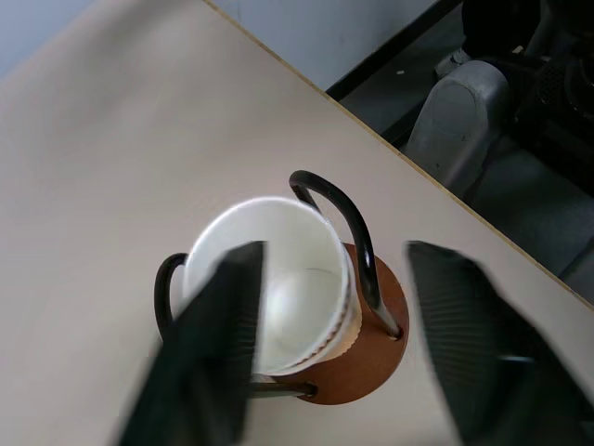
Question: camera to the spot at pixel x=344, y=50 distance pls
A) 98 millimeters B) 209 millimeters C) 947 millimeters D) 445 millimeters
Answer: C)

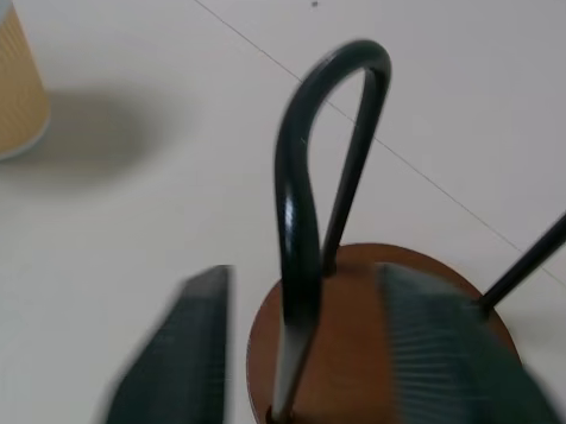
Question: camera to the spot at pixel x=205, y=327 distance pls
A) 71 millimeters B) 138 millimeters
Answer: A)

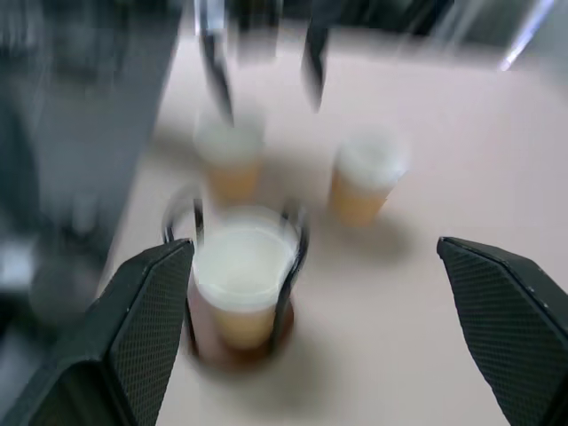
Question: camera to the spot at pixel x=478, y=309 distance pls
A) 28 millimeters B) 84 millimeters C) 58 millimeters D) 40 millimeters
Answer: B)

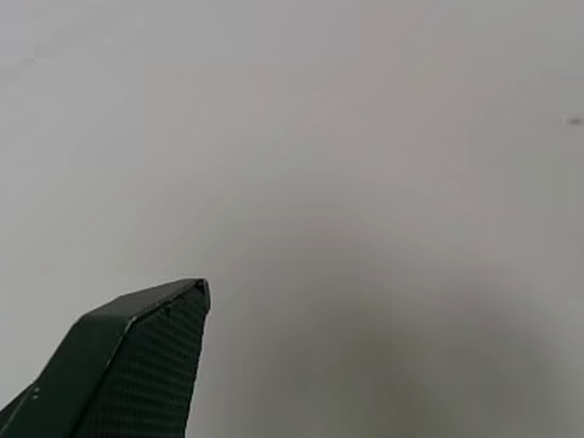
Question: camera to the spot at pixel x=46, y=384 distance pls
A) 230 millimeters B) 127 millimeters C) 70 millimeters D) 38 millimeters
Answer: C)

